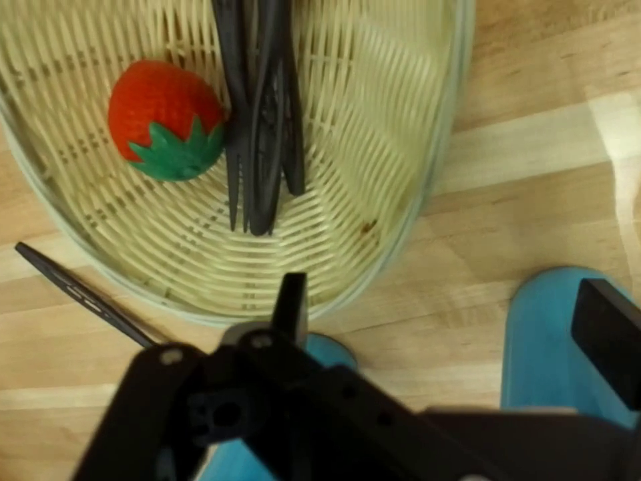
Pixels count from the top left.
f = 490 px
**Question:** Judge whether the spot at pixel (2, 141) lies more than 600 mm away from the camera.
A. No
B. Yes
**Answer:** A

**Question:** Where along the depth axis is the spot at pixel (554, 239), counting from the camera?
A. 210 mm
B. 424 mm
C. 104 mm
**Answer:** A

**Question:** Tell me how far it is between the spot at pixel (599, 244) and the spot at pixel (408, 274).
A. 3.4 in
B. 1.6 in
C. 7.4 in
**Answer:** A

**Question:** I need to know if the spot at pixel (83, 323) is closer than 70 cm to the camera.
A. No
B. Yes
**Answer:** B

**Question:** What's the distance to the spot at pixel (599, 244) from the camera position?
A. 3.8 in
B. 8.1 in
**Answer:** B

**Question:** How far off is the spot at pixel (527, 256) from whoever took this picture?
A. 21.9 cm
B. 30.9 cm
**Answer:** A

